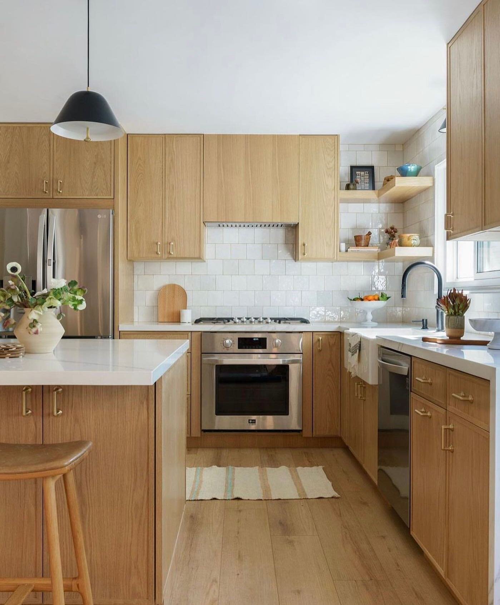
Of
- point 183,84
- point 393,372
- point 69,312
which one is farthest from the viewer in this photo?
point 69,312

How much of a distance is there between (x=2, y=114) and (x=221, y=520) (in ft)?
10.9

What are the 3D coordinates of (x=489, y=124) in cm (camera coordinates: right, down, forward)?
(101, -75, 200)

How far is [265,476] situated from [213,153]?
2.57m

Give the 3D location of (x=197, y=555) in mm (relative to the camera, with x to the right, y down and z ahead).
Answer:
(-240, 1157, 2156)

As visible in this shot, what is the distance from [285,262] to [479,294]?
1.82m

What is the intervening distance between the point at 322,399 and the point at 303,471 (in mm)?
681

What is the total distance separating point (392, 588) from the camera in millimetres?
1892

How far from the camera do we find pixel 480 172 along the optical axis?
2.09 metres

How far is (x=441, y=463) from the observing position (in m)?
1.84

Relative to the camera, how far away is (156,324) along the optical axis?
3939 millimetres

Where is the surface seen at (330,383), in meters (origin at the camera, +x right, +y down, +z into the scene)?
(0.64, 0.65, 3.74)

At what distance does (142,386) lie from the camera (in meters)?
1.66

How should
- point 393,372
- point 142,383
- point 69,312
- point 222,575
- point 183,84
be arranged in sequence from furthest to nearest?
1. point 69,312
2. point 183,84
3. point 393,372
4. point 222,575
5. point 142,383

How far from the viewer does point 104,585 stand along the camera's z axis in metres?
1.67

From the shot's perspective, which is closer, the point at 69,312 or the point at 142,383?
the point at 142,383

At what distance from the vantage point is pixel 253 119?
3670 millimetres

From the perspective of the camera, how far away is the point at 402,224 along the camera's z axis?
4285 millimetres

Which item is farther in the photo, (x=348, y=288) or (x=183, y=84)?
(x=348, y=288)

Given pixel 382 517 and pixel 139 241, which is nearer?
pixel 382 517

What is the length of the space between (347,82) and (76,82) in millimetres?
1765

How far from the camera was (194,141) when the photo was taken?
395cm

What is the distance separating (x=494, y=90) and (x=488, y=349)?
1.08 m
